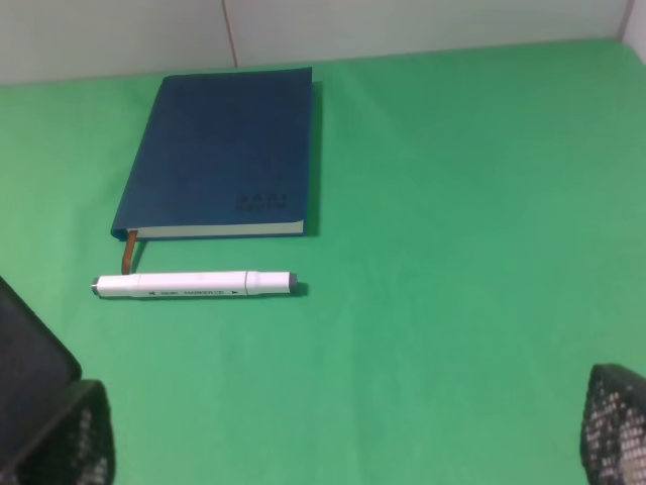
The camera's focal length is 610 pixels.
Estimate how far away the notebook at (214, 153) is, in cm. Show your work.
True span ≈ 15.8 cm
Endpoints: (135, 156), (308, 151)
Span in the image = √((308 - 135)² + (156 - 151)²) = 173 px
Depth = focal length × true span / span in the image = 610 × 15.8 / 173 = 55.7 cm
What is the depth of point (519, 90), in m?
0.604
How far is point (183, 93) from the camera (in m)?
0.617
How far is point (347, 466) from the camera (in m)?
0.364
